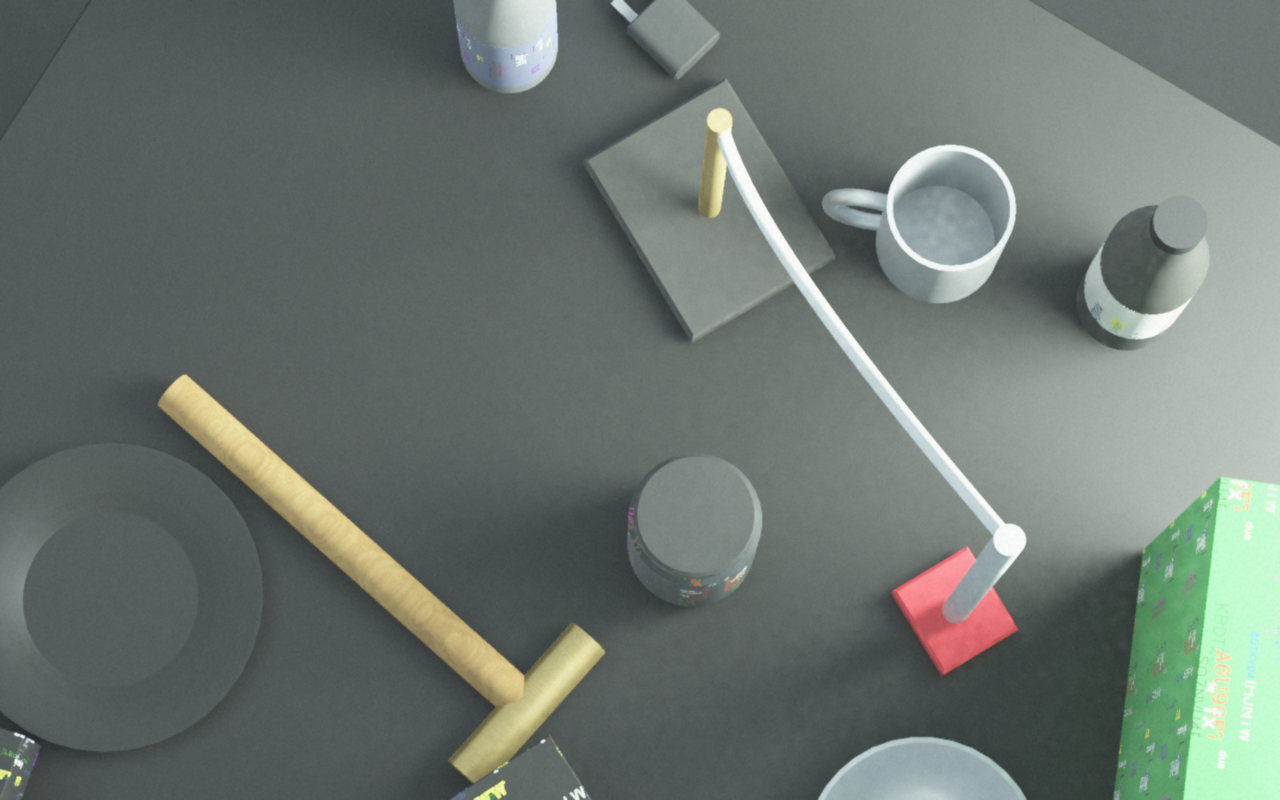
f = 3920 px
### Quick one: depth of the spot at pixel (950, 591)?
Roughly 234 cm

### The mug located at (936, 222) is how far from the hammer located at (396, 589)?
Roughly 40 cm

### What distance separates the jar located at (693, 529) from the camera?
Roughly 223 cm

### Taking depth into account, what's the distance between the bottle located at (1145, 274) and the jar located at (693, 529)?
Roughly 29 cm

